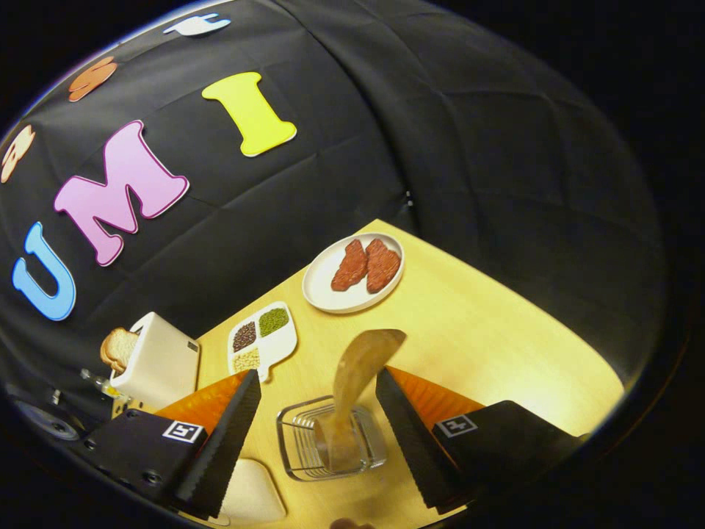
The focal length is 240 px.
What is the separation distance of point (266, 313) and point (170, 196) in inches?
16.54

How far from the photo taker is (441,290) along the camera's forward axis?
1.127ft

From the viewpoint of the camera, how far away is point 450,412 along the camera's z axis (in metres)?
0.081

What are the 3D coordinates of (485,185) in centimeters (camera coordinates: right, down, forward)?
(40.0, -26.0, 58.2)

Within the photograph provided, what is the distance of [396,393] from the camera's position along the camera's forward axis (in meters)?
0.107

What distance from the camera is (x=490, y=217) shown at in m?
0.645

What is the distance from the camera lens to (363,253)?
1.535ft

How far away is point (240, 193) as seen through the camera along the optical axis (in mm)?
546

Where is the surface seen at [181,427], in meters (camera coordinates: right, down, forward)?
(-0.061, 0.072, 0.050)

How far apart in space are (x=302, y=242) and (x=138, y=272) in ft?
1.643

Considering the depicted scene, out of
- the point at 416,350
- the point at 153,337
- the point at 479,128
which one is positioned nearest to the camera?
the point at 416,350

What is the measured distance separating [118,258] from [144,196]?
0.212 metres

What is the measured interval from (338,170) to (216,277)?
50.8 centimetres

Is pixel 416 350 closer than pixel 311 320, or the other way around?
pixel 416 350

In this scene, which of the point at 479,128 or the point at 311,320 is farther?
the point at 479,128

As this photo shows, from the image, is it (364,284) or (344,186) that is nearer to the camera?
(364,284)

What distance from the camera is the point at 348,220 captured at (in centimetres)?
74.7

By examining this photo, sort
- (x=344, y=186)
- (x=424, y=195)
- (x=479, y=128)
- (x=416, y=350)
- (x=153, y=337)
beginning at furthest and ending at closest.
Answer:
(x=424, y=195) > (x=344, y=186) > (x=479, y=128) > (x=153, y=337) > (x=416, y=350)

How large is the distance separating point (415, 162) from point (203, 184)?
0.648m

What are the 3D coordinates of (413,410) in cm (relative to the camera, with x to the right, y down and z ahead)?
(3.2, 7.5, 8.8)

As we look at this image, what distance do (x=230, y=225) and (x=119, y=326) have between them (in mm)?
536

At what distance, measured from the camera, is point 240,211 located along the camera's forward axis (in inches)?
22.14

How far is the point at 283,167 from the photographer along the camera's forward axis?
1.908ft
